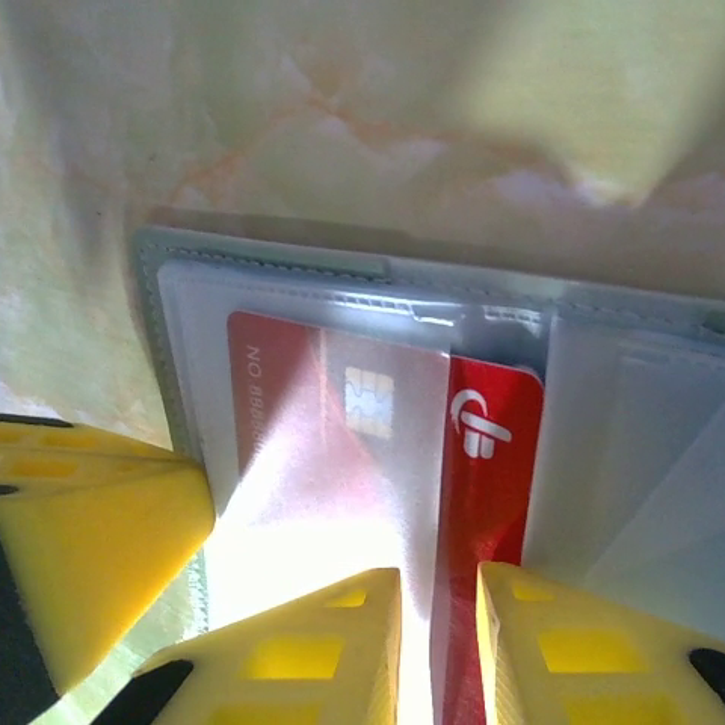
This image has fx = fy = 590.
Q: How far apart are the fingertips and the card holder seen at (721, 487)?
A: That's about 1.8 in.
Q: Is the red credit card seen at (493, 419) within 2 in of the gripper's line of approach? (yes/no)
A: Yes.
